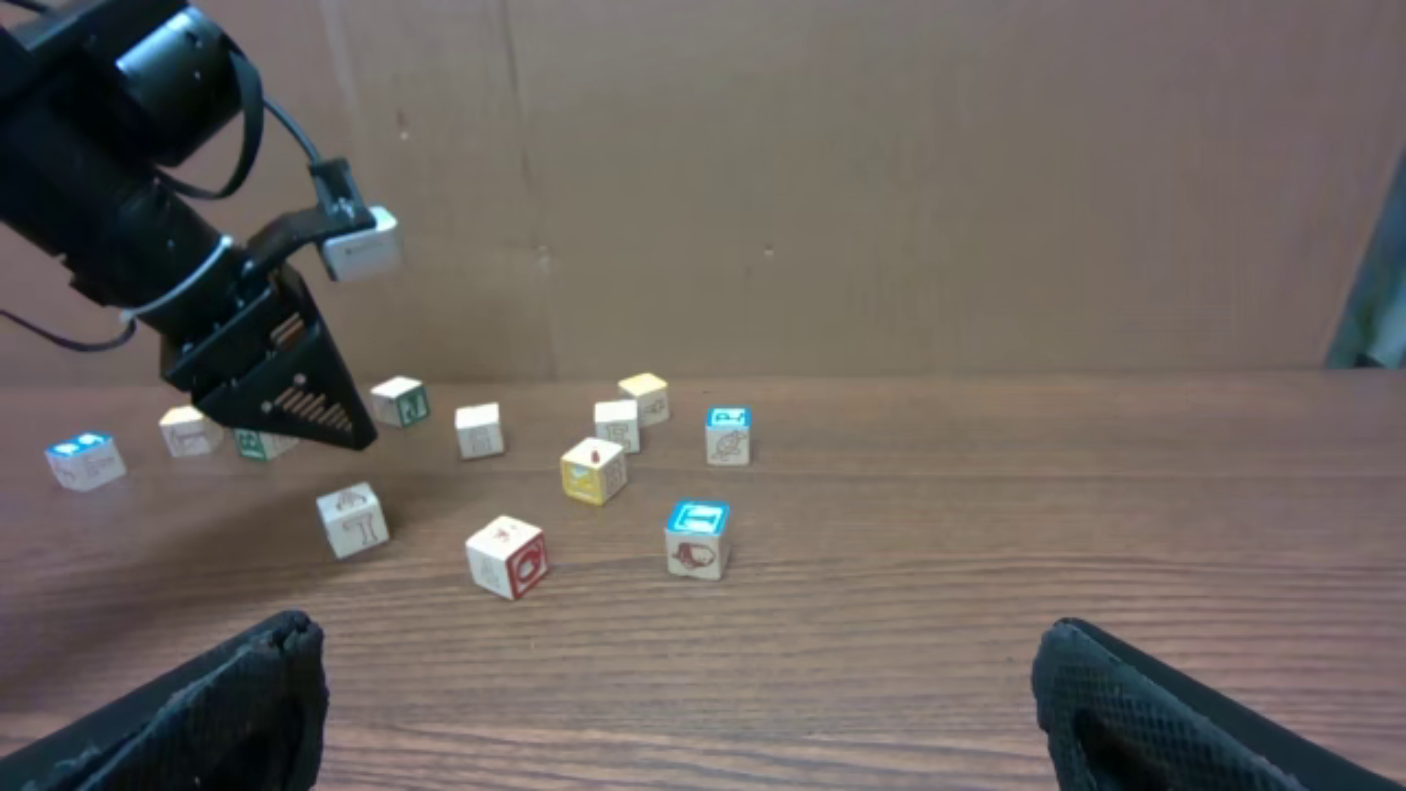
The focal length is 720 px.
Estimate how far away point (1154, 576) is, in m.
0.374
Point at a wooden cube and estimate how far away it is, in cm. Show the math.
Pixel: (506, 550)
Endpoints: (478, 581), (539, 530)
Span in pixels = sqrt((539 - 478)^2 + (581 - 530)^2) = 80 px
Real span: about 4.4 cm
Depth = focal length * real span / span in pixels = 720 * 4.4 / 80 = 39.6 cm
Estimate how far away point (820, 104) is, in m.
0.542
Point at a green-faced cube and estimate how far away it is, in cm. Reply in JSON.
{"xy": [398, 396], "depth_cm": 56.7}
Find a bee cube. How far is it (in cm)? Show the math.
Pixel: (84, 460)
Endpoints: (75, 438), (96, 487)
Span in pixels = sqrt((96 - 75)^2 + (487 - 438)^2) = 53 px
Real span: about 3.7 cm
Depth = focal length * real span / span in pixels = 720 * 3.7 / 53 = 50.3 cm
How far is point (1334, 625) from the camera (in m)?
0.337
